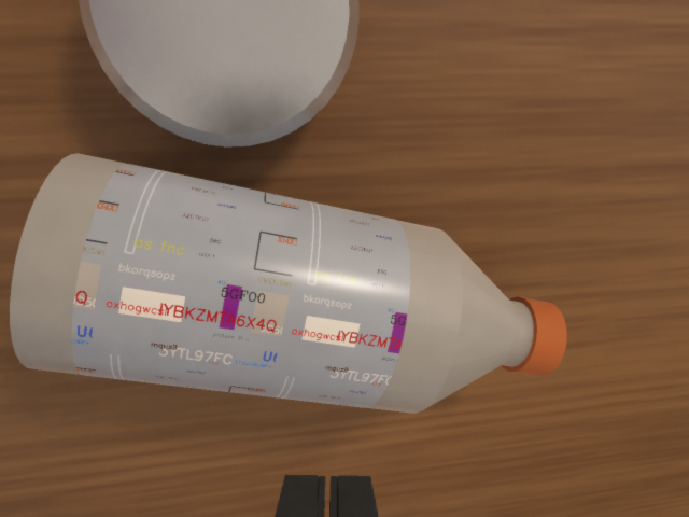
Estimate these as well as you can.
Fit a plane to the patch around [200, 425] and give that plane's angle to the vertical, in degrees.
90
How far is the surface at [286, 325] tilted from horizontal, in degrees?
4
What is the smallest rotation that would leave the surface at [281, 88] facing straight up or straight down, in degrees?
0
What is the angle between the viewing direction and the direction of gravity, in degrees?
18
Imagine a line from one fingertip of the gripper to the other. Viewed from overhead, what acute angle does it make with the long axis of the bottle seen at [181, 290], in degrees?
11
